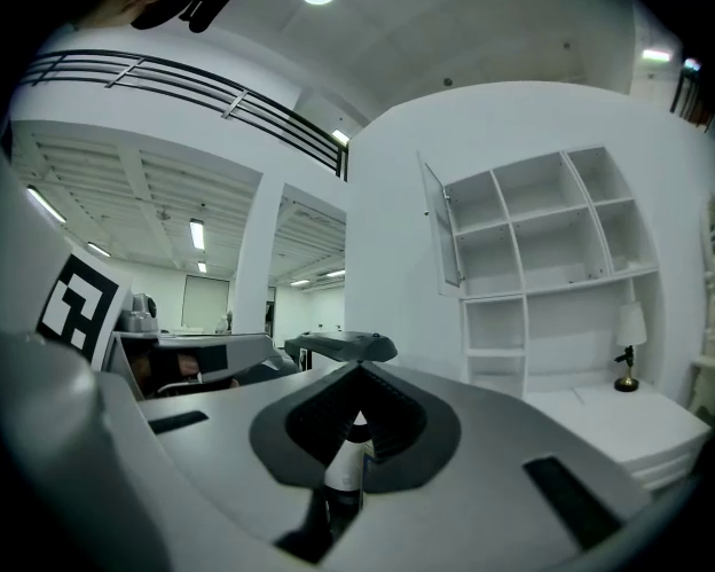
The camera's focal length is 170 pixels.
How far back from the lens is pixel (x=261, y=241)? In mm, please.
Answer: around 1250 mm
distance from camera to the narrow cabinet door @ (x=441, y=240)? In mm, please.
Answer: around 610 mm
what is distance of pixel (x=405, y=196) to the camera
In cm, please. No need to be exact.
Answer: around 137 cm
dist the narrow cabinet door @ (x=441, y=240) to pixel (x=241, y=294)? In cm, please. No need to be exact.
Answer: around 130 cm
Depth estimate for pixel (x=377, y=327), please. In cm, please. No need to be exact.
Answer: around 142 cm
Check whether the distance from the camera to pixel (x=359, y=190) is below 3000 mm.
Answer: yes
